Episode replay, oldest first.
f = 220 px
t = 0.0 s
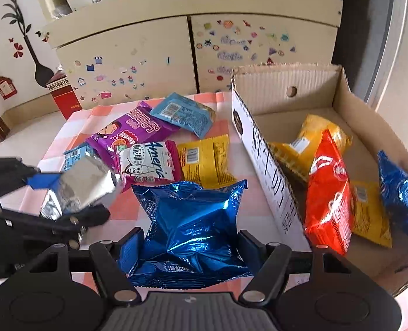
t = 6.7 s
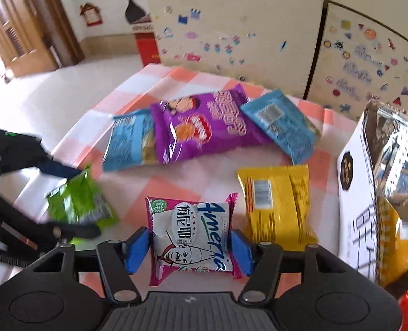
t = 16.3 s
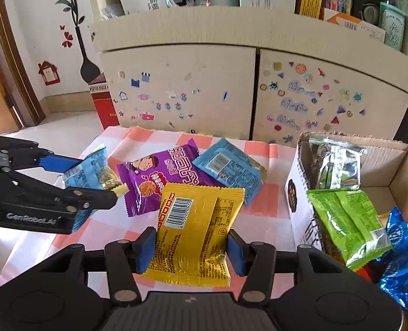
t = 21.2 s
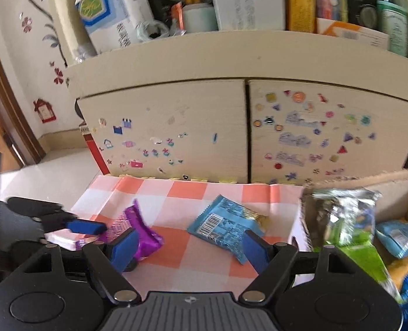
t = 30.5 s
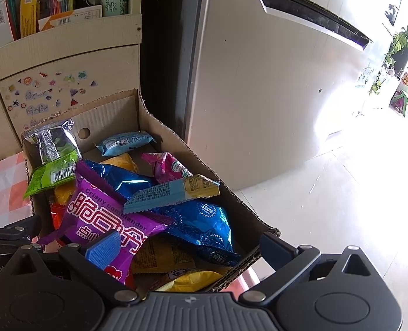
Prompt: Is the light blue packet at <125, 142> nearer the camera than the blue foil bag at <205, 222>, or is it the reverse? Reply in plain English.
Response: Looking at the light blue packet at <125, 142> and the blue foil bag at <205, 222>, the camera sits closer to the blue foil bag.

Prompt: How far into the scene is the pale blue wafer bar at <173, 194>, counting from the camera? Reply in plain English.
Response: From where the picture was taken, the pale blue wafer bar at <173, 194> is about 15.2 cm away.

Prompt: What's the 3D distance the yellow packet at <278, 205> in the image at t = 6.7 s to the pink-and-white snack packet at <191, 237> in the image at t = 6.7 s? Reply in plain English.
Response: The segment joining the yellow packet at <278, 205> in the image at t = 6.7 s and the pink-and-white snack packet at <191, 237> in the image at t = 6.7 s has a length of 8.2 cm.

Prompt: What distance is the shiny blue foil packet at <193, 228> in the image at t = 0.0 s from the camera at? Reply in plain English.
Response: The camera sees the shiny blue foil packet at <193, 228> in the image at t = 0.0 s at a depth of 11.6 cm.

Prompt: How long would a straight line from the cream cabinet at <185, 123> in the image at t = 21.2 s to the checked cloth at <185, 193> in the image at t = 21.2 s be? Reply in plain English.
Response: The cream cabinet at <185, 123> in the image at t = 21.2 s and the checked cloth at <185, 193> in the image at t = 21.2 s sit about 10.4 cm from each other.

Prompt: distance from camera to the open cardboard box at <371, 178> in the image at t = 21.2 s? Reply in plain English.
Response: The camera is separated from the open cardboard box at <371, 178> in the image at t = 21.2 s by 16.6 cm.

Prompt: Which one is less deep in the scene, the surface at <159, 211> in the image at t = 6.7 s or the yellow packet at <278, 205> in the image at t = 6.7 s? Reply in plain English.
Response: Of the yellow packet at <278, 205> in the image at t = 6.7 s and the surface at <159, 211> in the image at t = 6.7 s, the one nearer the lens is the surface at <159, 211> in the image at t = 6.7 s.

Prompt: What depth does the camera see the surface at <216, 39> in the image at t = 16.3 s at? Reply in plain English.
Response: The estimated depth of the surface at <216, 39> in the image at t = 16.3 s from the camera is 26.5 cm.

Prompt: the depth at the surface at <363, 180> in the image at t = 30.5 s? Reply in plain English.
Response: Relative to the camera, the surface at <363, 180> in the image at t = 30.5 s sits at a depth of 87.4 cm.

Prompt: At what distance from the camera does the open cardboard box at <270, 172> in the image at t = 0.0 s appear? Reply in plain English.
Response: The camera depth at the open cardboard box at <270, 172> in the image at t = 0.0 s is 20.1 cm.

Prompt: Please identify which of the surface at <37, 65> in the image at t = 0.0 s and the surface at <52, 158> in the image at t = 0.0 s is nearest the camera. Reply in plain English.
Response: Measured from the camera, the closer of the surface at <37, 65> in the image at t = 0.0 s and the surface at <52, 158> in the image at t = 0.0 s is the surface at <52, 158> in the image at t = 0.0 s.

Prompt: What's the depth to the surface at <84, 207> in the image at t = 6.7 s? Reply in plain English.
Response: The surface at <84, 207> in the image at t = 6.7 s has a depth from the camera of 17.5 cm.

